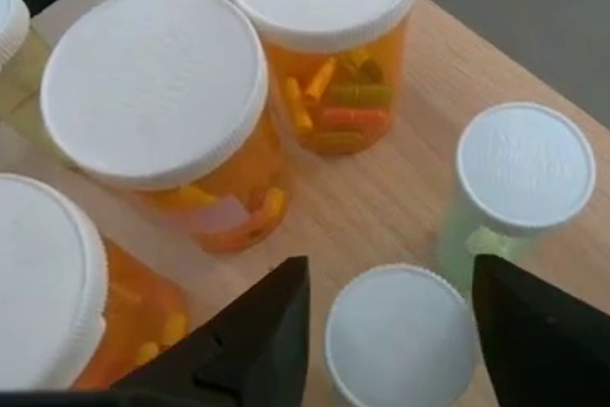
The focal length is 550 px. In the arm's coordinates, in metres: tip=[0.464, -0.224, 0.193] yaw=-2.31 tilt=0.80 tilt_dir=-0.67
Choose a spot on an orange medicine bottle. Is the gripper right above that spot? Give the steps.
Orange medicine bottle: at (153, 98)
Where the gripper would land: (401, 275)
Error right in the picture ≈ -0.048 m
Error up in the picture ≈ 0.031 m
Picture right, in the arm's axes = (cos(yaw), sin(yaw)) = (cos(-2.31), sin(-2.31)) = (-0.674, -0.739)
Picture up, in the arm's axes = (-sin(yaw), cos(yaw)) = (0.739, -0.674)
Move = error right * picture right + error up * picture up = -0.048 * (-0.674, -0.739) + 0.031 * (0.739, -0.674) = (0.055, 0.015) m
Goal = tip + move = (0.464, -0.224) + (0.055, 0.015) = (0.519, -0.209) m
Length of the move = sqrt(0.055^2 + 0.015^2) = 0.057 m
Lined up (within 0.02 m)? 0.057 >= 0.02, so no
